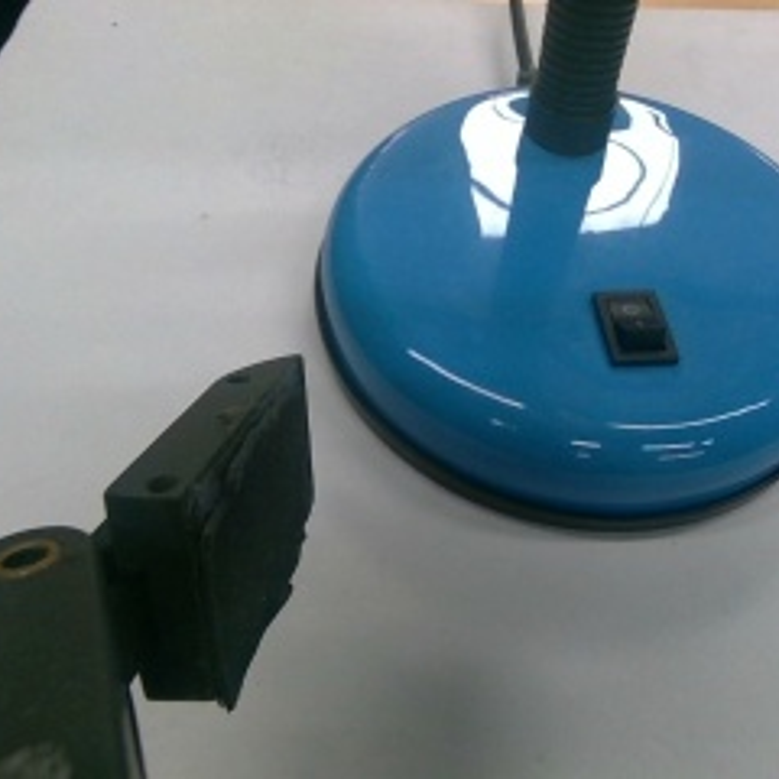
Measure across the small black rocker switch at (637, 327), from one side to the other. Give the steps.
Actual size ≈ 1.4 cm
Edge pixels: (606, 336), (663, 320)
Size in pixels = √((663 - 606)² + (336 - 320)²) = 59 px
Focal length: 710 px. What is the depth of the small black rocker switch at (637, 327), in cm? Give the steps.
Depth = focal length × actual size / size in pixels = 710 × 1.4 / 59 = 16.8 cm
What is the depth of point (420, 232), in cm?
17.3
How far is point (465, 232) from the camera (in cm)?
17.4
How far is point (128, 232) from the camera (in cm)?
20.0
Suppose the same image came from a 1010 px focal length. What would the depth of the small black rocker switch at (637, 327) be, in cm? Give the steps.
Depth = focal length × actual size / size in pixels = 1010 × 1.4 / 59 = 24.0 cm
